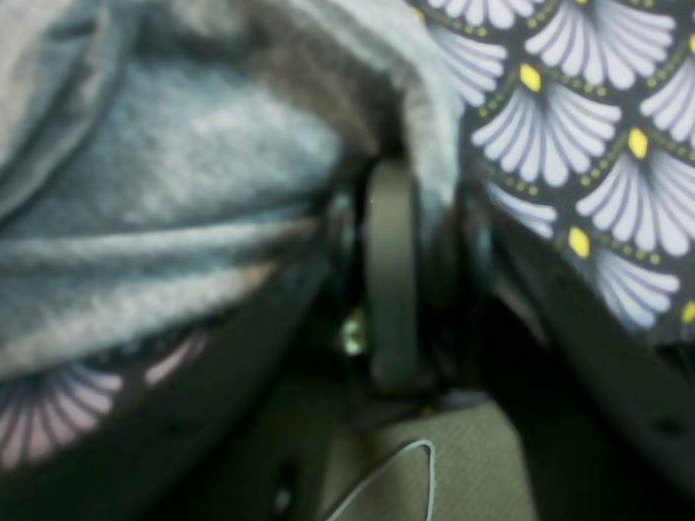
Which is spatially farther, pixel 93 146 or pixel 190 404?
pixel 93 146

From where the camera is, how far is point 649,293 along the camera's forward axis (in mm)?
107

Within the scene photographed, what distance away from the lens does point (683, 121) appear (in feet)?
0.363

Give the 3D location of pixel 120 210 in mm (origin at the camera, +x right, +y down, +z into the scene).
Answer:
(-42, -10, 111)

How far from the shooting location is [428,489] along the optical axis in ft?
2.754

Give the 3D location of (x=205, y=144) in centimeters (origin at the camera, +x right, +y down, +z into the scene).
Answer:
(-2.7, -2.3, 11.0)

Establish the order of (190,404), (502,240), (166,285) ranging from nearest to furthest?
(190,404) → (502,240) → (166,285)

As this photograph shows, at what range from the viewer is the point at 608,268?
0.356 feet

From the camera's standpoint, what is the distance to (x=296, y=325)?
77 millimetres

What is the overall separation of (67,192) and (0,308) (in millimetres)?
24

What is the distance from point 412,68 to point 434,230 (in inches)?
1.24

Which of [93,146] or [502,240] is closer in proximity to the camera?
[502,240]

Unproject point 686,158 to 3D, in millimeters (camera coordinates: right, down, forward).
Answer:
(74, -22, 109)

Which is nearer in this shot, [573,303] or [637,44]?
[573,303]

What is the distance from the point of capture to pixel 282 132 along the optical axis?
11.0cm

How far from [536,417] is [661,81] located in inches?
3.37

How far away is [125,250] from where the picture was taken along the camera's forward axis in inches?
4.33

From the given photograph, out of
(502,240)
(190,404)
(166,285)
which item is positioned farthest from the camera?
(166,285)

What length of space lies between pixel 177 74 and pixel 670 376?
0.339 ft

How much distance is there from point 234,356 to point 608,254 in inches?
3.12

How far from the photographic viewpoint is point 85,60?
0.111m

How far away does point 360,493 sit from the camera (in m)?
0.851

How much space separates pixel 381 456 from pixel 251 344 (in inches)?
32.96
